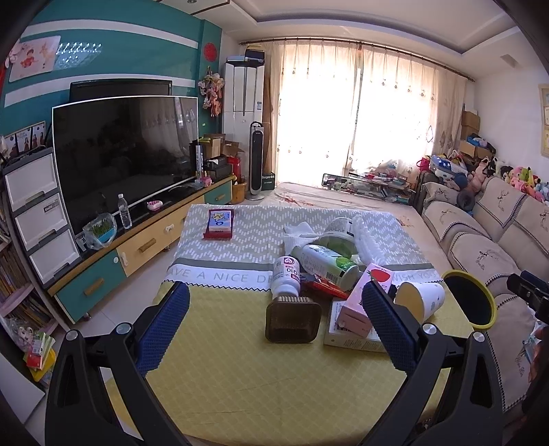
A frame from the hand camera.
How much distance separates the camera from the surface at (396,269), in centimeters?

Roughly 40.6 centimeters.

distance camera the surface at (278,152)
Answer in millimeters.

2952 millimeters.

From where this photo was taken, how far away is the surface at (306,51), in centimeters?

The camera is 215.8 centimeters from the surface at (306,51).

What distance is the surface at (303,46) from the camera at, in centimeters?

The camera is 212.5 centimeters from the surface at (303,46).

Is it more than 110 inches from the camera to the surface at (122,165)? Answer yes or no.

no

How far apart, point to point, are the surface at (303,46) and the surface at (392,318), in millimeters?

Around 3291 millimeters.

